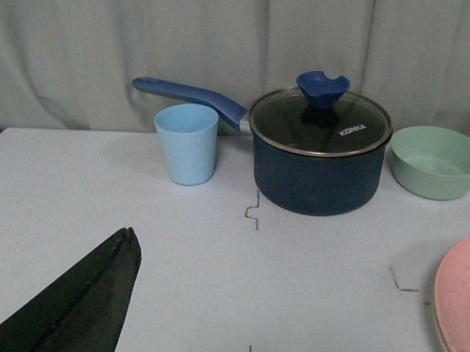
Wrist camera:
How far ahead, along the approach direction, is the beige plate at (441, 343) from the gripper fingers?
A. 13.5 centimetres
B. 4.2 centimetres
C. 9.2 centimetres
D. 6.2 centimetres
A

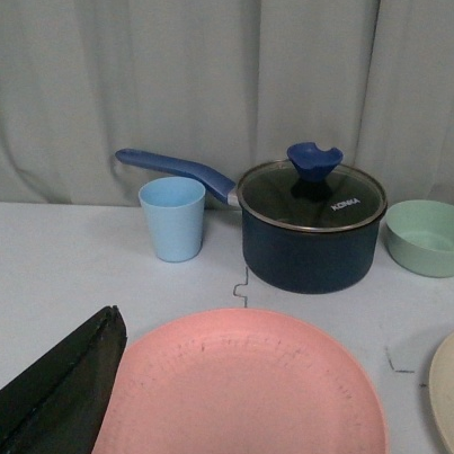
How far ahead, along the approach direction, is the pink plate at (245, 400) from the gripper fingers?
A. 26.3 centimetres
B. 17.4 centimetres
B

